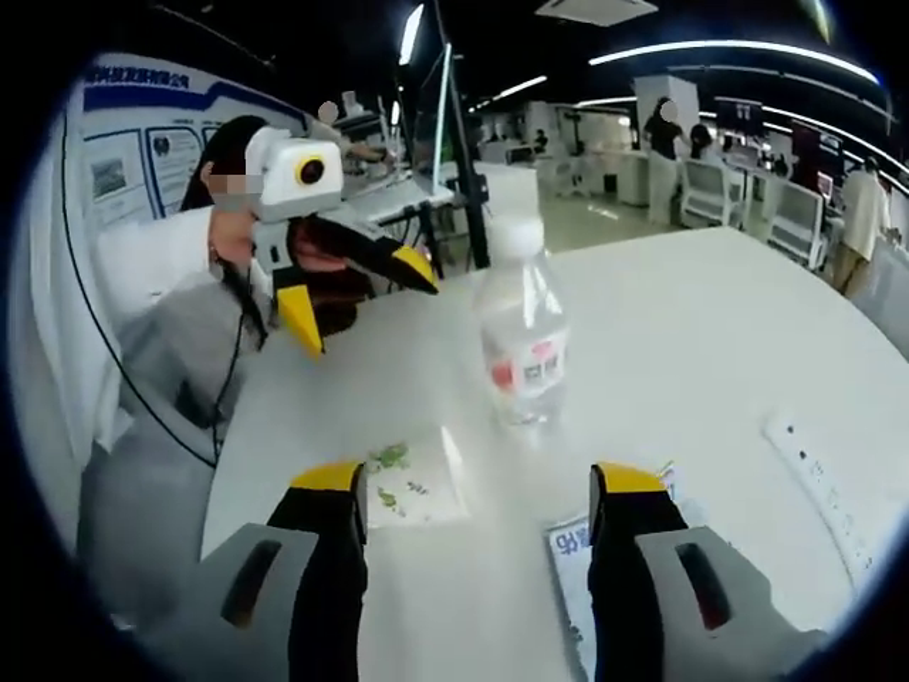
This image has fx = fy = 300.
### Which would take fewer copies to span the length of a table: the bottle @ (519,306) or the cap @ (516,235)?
the bottle

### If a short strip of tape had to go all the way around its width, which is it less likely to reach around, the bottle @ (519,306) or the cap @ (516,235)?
the bottle

